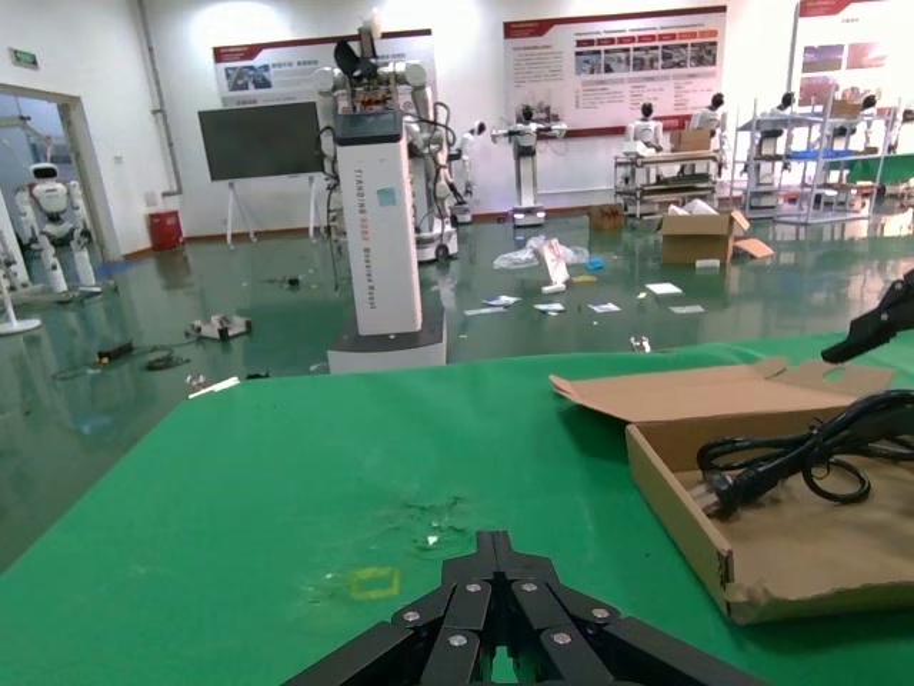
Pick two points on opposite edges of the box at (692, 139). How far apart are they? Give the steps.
Actual size ≈ 38.7 cm
Endpoints: (671, 141), (710, 139)
Apparent size = √((710 - 671)² + (141 - 139)²) = 39 px
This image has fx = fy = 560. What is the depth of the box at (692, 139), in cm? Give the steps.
Distance from the camera = focal length × actual size / apparent size = 560 × 38.7 / 39 = 555.7 cm
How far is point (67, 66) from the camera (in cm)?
529.8
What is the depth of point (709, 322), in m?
3.116
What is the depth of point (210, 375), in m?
3.008
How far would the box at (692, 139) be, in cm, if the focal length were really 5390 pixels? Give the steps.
Distance from the camera = focal length × actual size / apparent size = 5390 × 38.7 / 39 = 5348.5 cm
